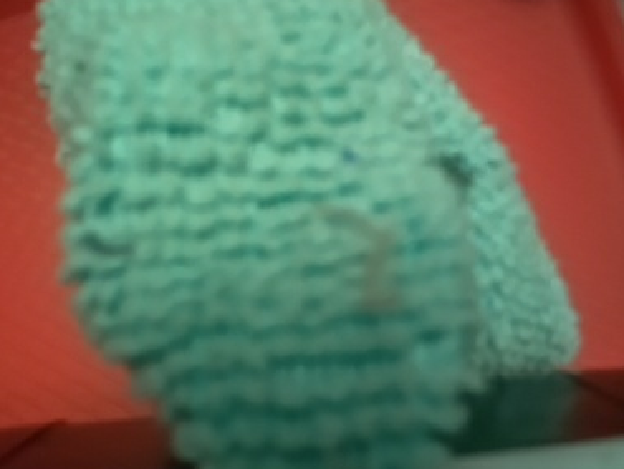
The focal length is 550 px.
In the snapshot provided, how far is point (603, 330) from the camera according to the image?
0.723ft

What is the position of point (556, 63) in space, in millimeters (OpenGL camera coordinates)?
(105, 73, -232)

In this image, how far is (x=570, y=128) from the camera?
0.229 m

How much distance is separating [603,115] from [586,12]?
0.144ft

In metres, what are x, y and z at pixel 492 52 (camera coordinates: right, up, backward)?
(0.076, 0.077, -0.231)

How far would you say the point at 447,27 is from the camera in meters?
0.232

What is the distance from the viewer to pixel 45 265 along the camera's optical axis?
0.211m

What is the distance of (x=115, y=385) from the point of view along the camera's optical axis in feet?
0.676

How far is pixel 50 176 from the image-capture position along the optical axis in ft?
0.710

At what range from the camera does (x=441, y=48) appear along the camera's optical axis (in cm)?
22.8

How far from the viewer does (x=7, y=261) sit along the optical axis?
0.210 meters

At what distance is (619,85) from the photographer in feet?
0.735

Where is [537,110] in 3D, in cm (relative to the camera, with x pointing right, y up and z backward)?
(9.5, 5.3, -22.9)

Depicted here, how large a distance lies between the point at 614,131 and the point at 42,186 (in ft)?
0.779
